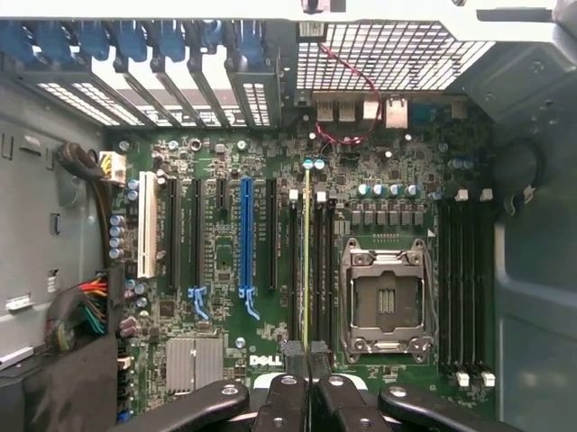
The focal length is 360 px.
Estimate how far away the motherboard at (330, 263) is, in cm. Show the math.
Actual span ≈ 30.7 cm
Edge pixels: (126, 269), (491, 260)
Span in the image = √((491 - 126)² + (269 - 260)²) = 365 px
Depth = focal length · actual span / span in the image = 360 · 30.7 / 365 = 30.3 cm
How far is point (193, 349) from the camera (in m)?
0.29
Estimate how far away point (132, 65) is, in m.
0.19
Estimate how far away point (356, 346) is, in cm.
29.0
